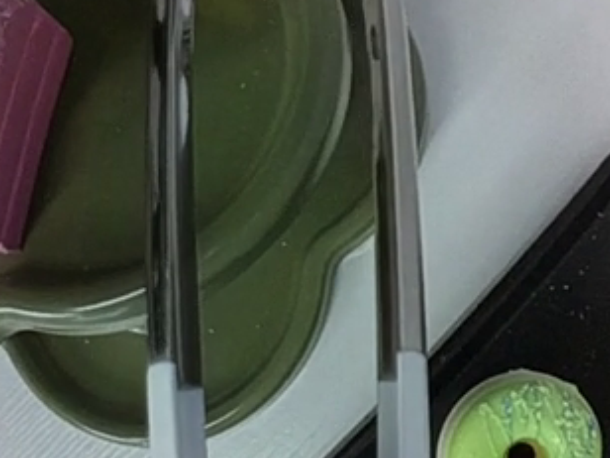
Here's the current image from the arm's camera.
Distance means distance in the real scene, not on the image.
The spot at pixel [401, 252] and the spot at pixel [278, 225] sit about 76 mm from each other.
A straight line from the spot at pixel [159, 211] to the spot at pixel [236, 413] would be 211 mm long.
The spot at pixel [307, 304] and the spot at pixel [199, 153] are 130 mm apart.
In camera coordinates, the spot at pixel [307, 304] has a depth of 287 mm.
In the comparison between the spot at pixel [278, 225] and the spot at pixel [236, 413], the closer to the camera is the spot at pixel [278, 225].
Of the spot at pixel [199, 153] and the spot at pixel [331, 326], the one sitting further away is the spot at pixel [331, 326].
